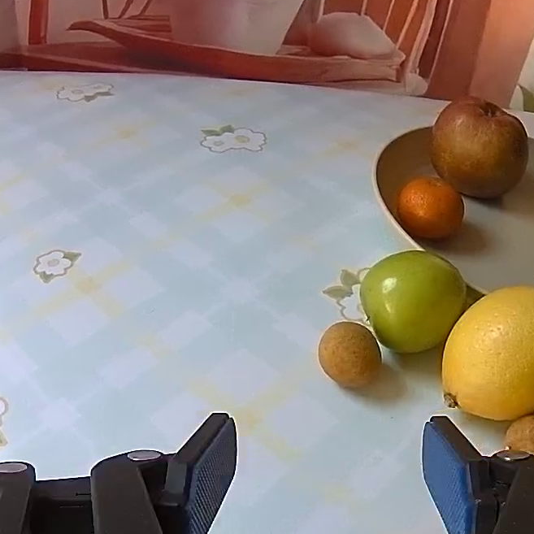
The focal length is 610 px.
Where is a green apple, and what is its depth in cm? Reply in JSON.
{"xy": [412, 293], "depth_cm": 25.8}
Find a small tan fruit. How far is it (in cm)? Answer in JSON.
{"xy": [349, 352], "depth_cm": 25.2}
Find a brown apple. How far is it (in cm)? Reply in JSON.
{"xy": [480, 143], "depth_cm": 35.5}
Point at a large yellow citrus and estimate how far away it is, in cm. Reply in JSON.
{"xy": [511, 356], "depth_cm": 23.2}
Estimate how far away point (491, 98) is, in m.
0.66
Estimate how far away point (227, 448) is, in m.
0.13
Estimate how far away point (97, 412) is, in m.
0.23
